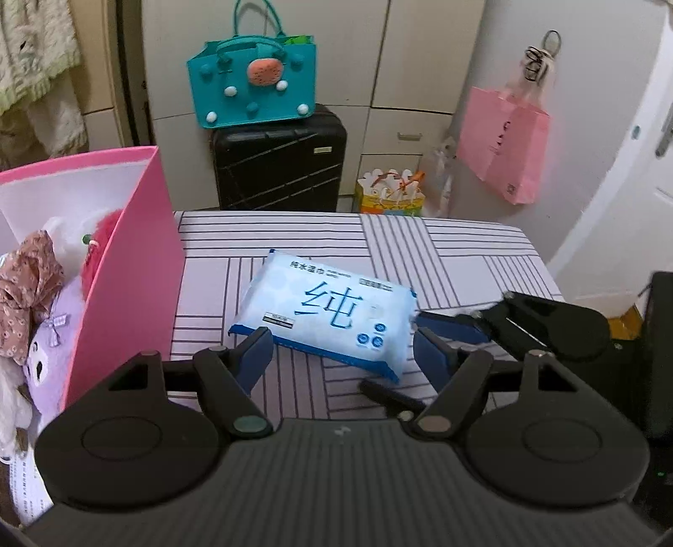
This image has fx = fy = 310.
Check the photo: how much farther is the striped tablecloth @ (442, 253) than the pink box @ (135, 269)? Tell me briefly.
by 16.0 cm
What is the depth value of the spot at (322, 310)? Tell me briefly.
Around 21.7 cm.
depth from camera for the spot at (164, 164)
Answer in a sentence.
It's roughly 86.7 cm from the lens.
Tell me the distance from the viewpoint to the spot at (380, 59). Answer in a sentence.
It's about 81.5 cm away.
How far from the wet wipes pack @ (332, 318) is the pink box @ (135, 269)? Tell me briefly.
Estimated: 13.1 cm.
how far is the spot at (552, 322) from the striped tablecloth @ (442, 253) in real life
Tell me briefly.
Around 15.7 cm, point to point.
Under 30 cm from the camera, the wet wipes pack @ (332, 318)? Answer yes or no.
Yes
